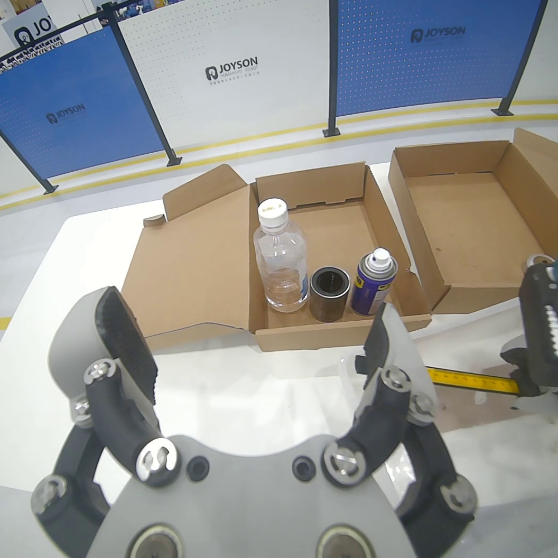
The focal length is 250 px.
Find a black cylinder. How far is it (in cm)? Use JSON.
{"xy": [329, 293], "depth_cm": 31.6}
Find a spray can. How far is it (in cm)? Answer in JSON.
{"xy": [374, 283], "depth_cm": 29.5}
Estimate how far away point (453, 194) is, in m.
0.457
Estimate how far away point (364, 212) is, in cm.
47.1
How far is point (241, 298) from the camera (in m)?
0.346
